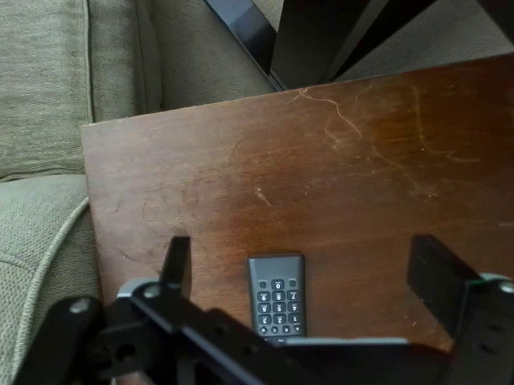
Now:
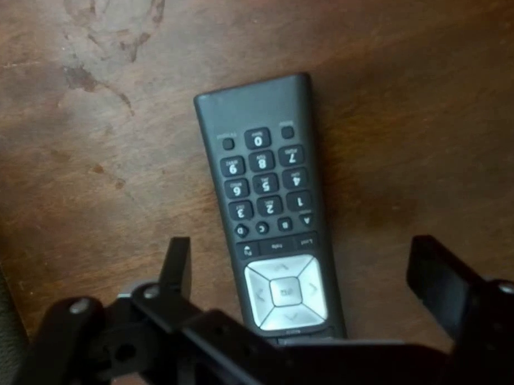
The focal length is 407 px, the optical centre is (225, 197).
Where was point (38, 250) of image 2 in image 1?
hidden
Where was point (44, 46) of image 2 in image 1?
[165, 215]
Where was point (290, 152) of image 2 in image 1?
[293, 293]
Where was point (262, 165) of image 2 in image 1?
[278, 298]
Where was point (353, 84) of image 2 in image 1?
[324, 260]
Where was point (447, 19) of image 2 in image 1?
[369, 237]
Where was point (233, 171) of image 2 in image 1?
[263, 299]
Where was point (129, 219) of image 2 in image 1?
hidden
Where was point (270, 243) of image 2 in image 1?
[278, 338]
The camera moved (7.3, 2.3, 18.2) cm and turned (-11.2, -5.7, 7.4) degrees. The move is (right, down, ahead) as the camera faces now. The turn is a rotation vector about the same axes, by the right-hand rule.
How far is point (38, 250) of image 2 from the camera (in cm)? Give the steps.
In image 1: hidden, so can't triangulate
Depth ≈ 23.2 cm
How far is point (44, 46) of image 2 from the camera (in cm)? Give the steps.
In image 1: (165, 215)
Lens distortion: small
Without the rotation = (165, 215) rotated by (11.2, 5.7, -7.4) degrees = (203, 140)
Disparity in x = 203 − 44 = 159 px
Pixels from centre = 203 − 225 = -22 px
Depth = (focal length × move right − pixels from centre × move ahead) / disparity = (407 × 7.3 − (-22) × 18.2) / 159 = (2971.1 − (-400.4)) / 159 = 3371.5 / 159 = 21.2 cm
